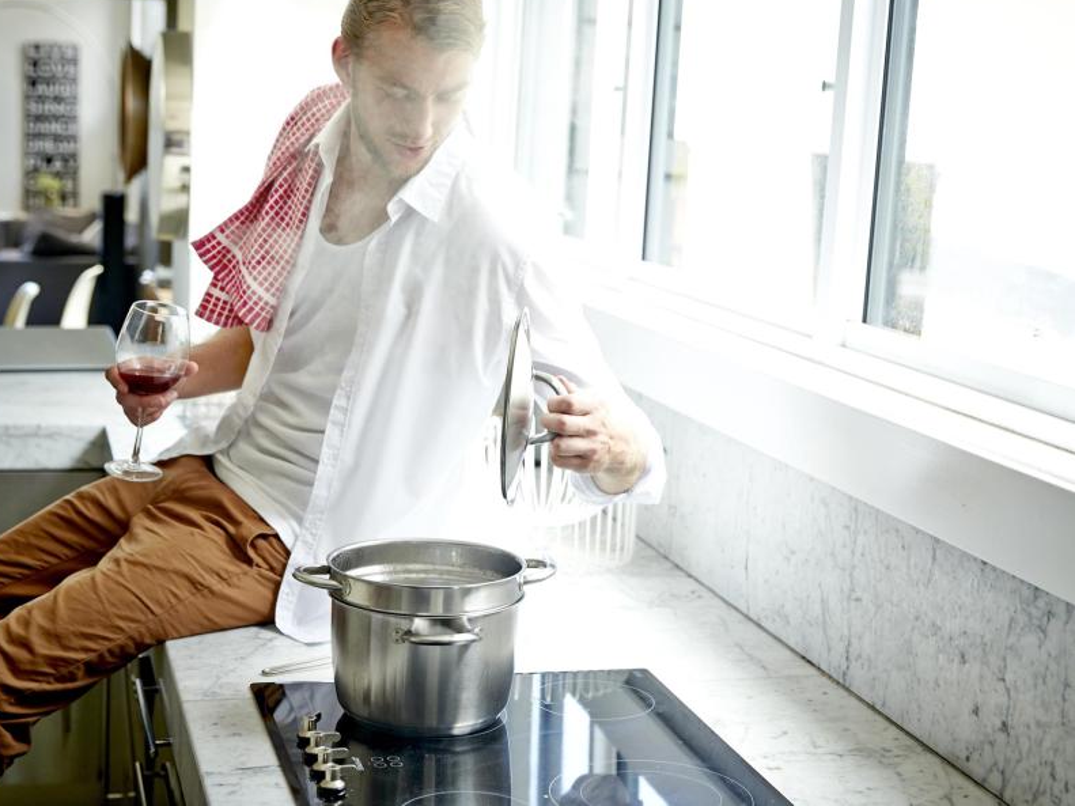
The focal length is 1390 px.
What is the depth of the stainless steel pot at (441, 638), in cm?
143.8
